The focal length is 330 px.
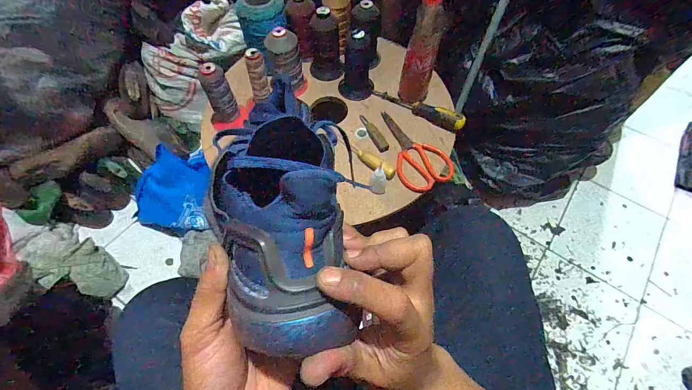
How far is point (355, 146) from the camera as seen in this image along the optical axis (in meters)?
0.661

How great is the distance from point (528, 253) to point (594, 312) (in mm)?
201

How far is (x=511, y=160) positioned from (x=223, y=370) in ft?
2.934

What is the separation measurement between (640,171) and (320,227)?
1.337m

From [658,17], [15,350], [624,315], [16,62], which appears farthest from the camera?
[624,315]

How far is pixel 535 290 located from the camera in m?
0.864

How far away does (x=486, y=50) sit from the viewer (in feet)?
2.491

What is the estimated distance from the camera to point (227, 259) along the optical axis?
0.224 m

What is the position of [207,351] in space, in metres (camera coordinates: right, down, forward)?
(-0.091, 0.103, 0.215)

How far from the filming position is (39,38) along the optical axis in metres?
0.750

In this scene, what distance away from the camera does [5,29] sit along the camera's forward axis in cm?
69.4

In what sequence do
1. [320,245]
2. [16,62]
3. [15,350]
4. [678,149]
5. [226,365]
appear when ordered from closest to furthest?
[320,245], [226,365], [15,350], [16,62], [678,149]

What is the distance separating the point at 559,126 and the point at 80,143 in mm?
1264

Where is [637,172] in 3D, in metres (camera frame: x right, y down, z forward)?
(0.971, -0.075, 1.089)

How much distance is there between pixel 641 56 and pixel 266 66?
800 mm

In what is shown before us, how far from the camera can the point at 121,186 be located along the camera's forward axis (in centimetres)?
97.9

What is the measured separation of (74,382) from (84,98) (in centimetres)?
68.5

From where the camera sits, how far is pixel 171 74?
0.970 metres

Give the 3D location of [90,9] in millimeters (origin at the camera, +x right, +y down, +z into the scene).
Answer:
(-638, -464, 816)

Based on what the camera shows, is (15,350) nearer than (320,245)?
No

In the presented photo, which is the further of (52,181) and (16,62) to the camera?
(52,181)

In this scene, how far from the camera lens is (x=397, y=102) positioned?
28.01 inches
